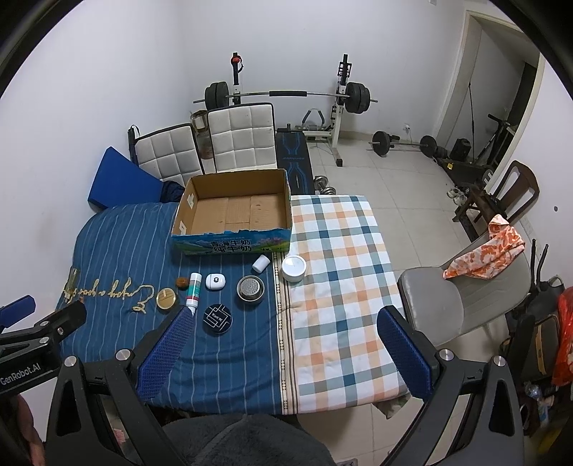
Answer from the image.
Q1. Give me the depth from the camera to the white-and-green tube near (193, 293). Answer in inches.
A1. Depth: 21.6in.

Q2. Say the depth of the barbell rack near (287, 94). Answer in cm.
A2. Around 163.6cm.

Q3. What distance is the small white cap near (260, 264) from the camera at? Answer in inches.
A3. I'd estimate 23.8in.

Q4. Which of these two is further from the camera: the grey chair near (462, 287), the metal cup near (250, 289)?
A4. The grey chair is the more distant one.

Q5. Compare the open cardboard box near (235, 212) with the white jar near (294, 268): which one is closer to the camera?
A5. The white jar is closest.

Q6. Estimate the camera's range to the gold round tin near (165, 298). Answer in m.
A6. Estimated at 0.535m.

